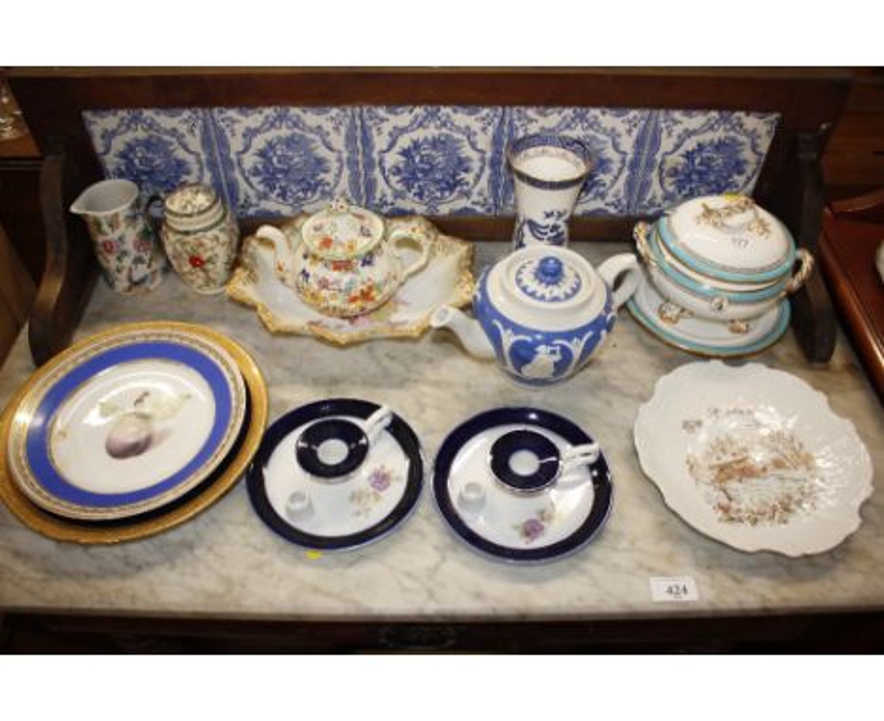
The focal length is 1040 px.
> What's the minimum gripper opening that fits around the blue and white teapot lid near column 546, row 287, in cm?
About 10.6 cm.
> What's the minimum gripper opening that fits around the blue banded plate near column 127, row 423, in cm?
About 23.8 cm.
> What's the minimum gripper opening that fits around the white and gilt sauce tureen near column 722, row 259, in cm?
About 16.4 cm.
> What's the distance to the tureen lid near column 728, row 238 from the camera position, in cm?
About 98.7 cm.
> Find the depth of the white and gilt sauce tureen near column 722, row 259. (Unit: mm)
About 984 mm.
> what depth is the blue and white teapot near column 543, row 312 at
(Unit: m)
About 0.942 m.
